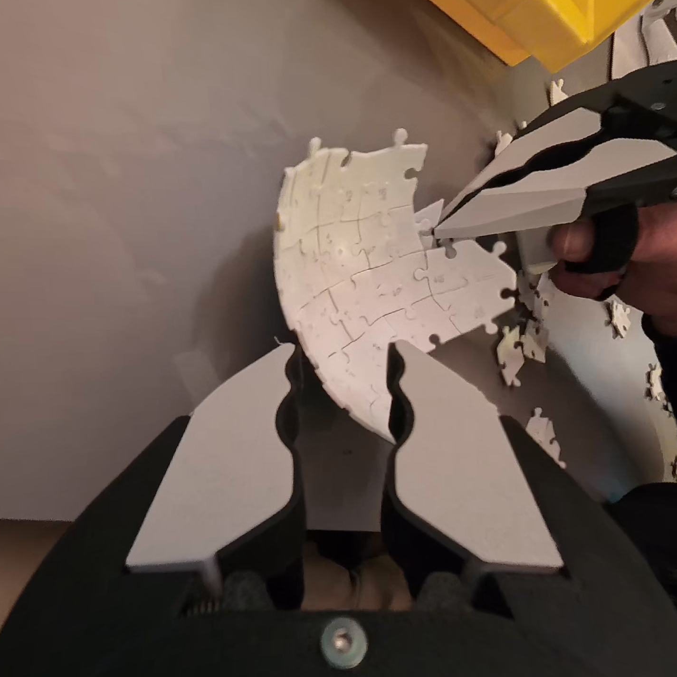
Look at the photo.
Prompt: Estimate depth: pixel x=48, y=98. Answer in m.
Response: 0.138m

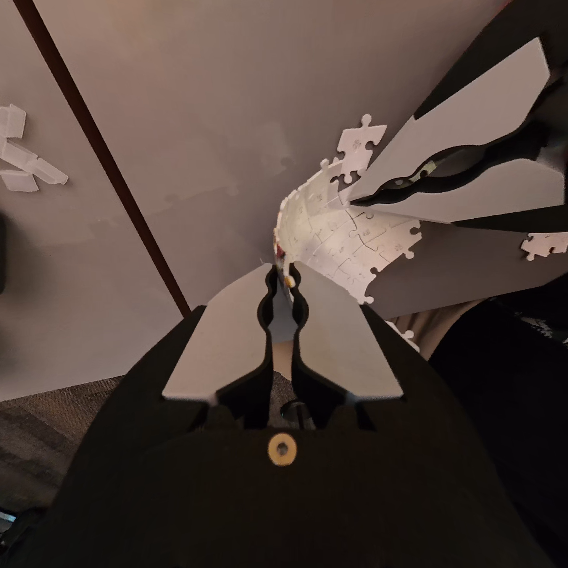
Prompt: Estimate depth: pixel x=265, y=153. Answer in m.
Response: 0.153m

